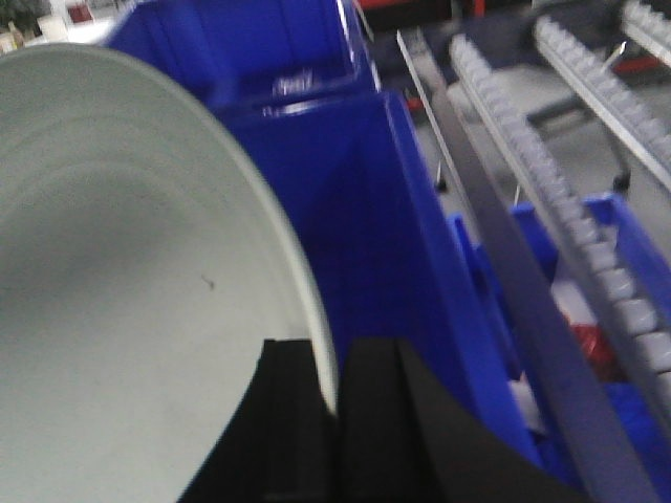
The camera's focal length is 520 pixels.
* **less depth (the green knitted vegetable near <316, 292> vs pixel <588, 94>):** Not found.
